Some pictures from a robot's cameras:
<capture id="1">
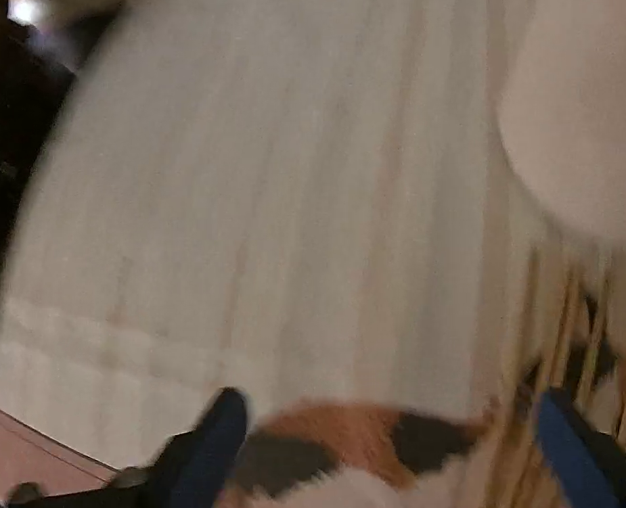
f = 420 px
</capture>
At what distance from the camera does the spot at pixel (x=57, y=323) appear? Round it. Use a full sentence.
Looking through the camera, the spot at pixel (x=57, y=323) is about 25 centimeters away.
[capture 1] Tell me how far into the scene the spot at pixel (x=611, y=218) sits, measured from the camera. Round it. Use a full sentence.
The spot at pixel (x=611, y=218) lies at roughly 18 centimeters from the camera.
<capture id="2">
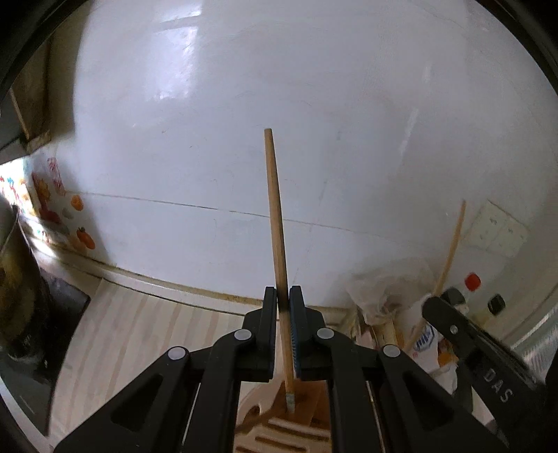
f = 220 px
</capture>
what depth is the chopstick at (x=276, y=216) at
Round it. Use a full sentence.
From the lens, the chopstick at (x=276, y=216) is about 13 centimeters away.
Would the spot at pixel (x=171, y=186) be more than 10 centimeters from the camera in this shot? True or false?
True
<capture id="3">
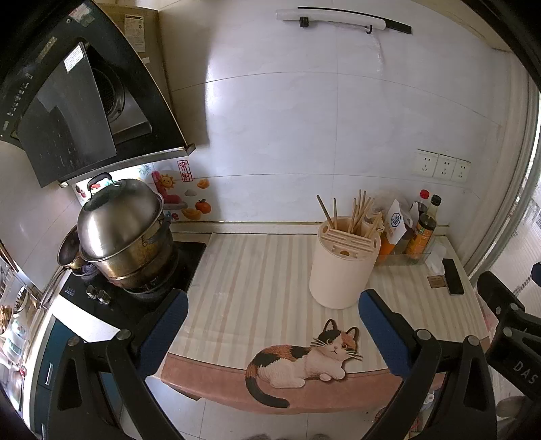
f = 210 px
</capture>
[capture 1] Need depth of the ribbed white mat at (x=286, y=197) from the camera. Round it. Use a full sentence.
The estimated depth of the ribbed white mat at (x=286, y=197) from the camera is 25 centimeters.
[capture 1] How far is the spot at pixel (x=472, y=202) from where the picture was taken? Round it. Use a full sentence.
The range from the camera to the spot at pixel (x=472, y=202) is 23 centimeters.
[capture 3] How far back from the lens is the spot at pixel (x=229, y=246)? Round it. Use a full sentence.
The camera is separated from the spot at pixel (x=229, y=246) by 72 centimeters.
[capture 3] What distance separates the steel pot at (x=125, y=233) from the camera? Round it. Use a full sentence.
The distance from the camera to the steel pot at (x=125, y=233) is 41 centimeters.
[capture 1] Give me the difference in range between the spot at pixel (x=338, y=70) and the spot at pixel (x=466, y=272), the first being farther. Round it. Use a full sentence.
Along the optical axis, the spot at pixel (x=338, y=70) is offset behind the spot at pixel (x=466, y=272) by 6 centimeters.
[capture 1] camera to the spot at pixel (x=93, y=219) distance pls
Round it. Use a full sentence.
The estimated depth of the spot at pixel (x=93, y=219) from the camera is 27 centimeters.
